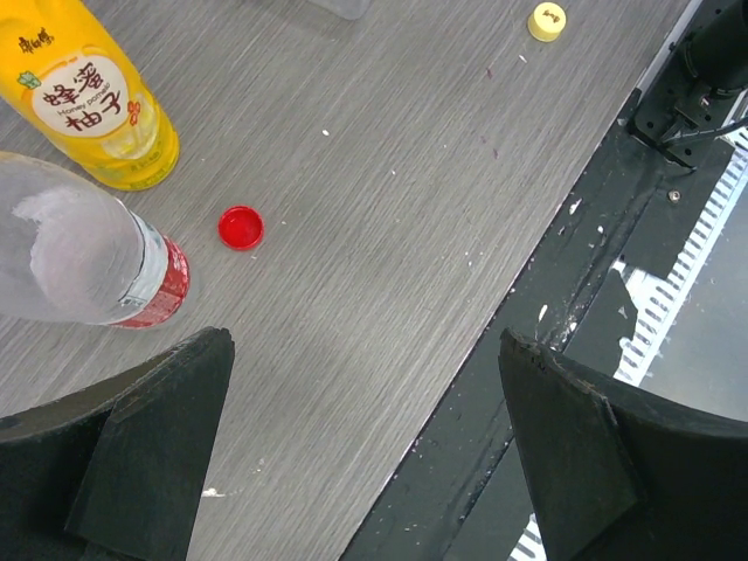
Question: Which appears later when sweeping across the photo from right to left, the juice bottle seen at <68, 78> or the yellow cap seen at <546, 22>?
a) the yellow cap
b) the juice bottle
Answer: b) the juice bottle

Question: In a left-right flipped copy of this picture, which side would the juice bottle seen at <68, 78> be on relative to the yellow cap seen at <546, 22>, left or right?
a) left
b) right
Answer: b) right

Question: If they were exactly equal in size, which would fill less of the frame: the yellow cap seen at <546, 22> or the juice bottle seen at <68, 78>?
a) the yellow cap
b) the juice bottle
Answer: a) the yellow cap

